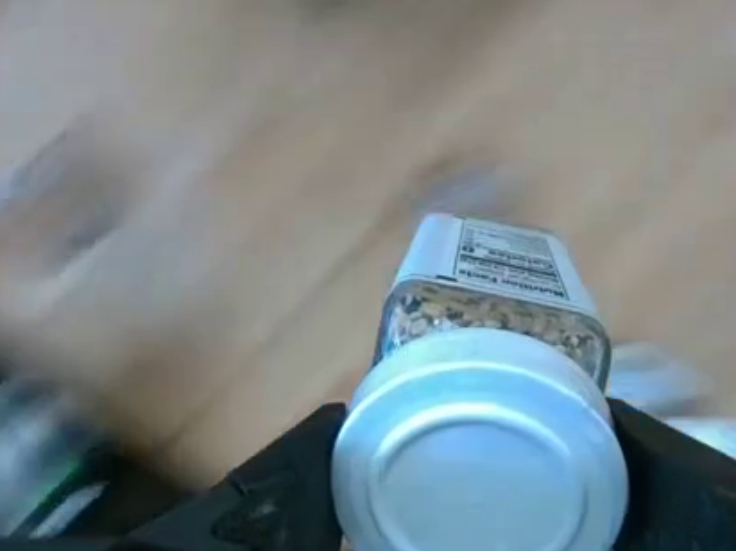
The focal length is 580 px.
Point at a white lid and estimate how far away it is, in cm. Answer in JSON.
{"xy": [479, 478], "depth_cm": 8.2}
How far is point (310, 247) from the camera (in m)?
0.306
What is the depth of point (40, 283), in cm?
27.9
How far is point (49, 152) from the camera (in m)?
0.262
